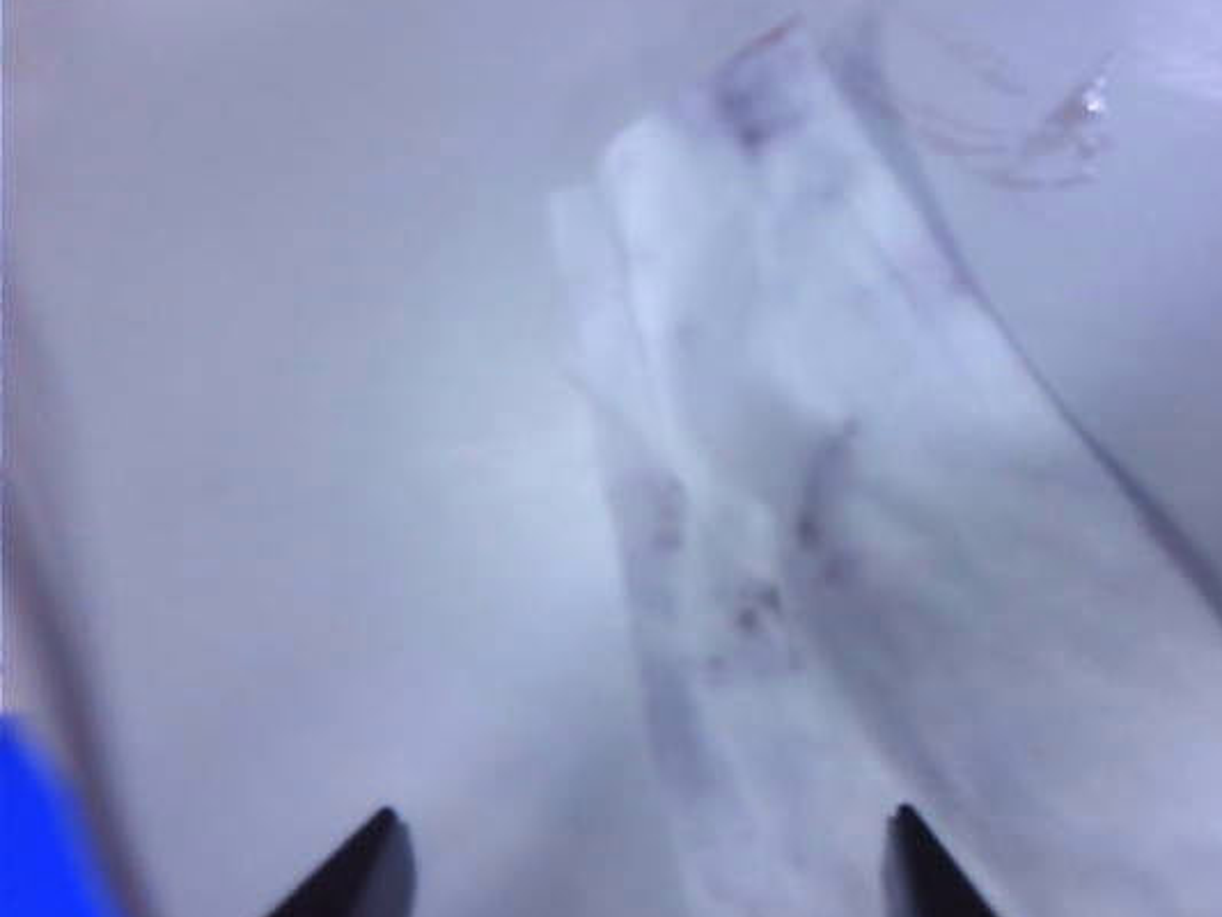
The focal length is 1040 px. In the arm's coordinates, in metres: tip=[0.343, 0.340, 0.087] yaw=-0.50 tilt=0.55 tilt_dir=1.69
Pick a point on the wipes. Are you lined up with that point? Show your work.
Wipes: at (851, 553)
Spot straight below the gripper: (835, 619)
Gap right in the picture ≈ 0.002 m
Gap up in the picture ≈ 0.010 m
Picture right, in the arm's axes = (cos(yaw), sin(yaw)) = (cos(-0.50), sin(-0.50)) = (0.878, -0.479)
Picture up, in the arm's axes = (-sin(yaw), cos(yaw)) = (0.479, 0.878)
Move = gap right × picture right + gap up × picture up = 0.002 × (0.878, -0.479) + 0.010 × (0.479, 0.878) = (0.007, 0.008) m
Goal = tip + move = (0.343, 0.340) + (0.007, 0.008) = (0.350, 0.348) m
Length of the move = √(0.007² + 0.008²) = 0.011 m
Lined up (within 0.02 m)? 0.011 < 0.02, so yes
